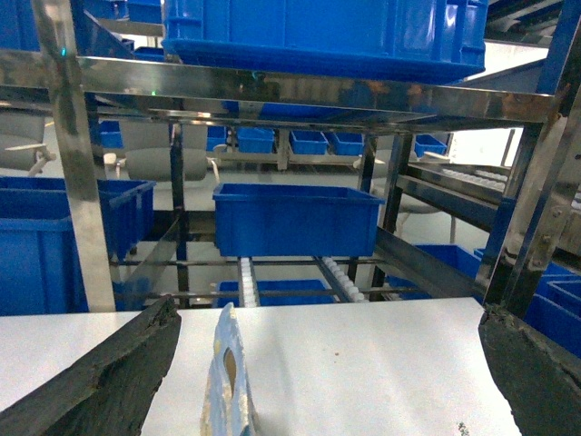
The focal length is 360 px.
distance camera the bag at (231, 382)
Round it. About 11 inches
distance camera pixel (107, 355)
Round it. About 3 inches
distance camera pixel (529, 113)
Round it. About 21 inches
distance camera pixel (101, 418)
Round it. About 3 inches
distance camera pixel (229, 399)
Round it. About 11 inches
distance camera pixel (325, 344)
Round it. About 21 inches
